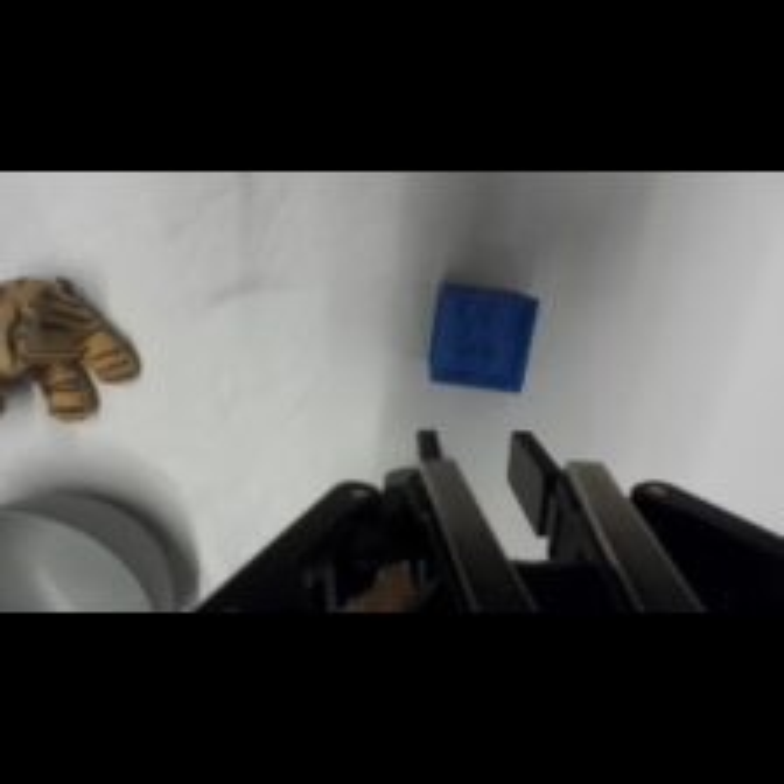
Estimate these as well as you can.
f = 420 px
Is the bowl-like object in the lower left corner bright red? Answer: No, it is pale grey.
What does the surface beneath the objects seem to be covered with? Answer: It seems to be covered with white fabric that has faint creases.
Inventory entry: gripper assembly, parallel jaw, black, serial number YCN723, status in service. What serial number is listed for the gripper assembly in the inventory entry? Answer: The serial number listed for the gripper assembly is YCN723.
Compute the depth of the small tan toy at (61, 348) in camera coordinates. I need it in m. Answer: 0.271 metres
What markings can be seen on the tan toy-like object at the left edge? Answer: It has dark stripes and lines on it.
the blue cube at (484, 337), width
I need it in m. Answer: 0.056 metres
